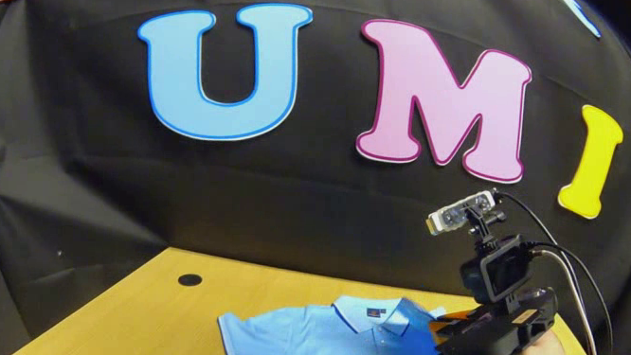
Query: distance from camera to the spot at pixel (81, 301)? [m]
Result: Roughly 0.563 m
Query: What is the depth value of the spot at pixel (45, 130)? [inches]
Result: Roughly 21.1 in
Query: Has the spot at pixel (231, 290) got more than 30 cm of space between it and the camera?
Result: Yep
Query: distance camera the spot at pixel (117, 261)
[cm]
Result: Roughly 63.6 cm
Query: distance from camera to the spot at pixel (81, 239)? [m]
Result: Roughly 0.577 m
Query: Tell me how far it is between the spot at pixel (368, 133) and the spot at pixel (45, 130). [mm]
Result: Roughly 742 mm
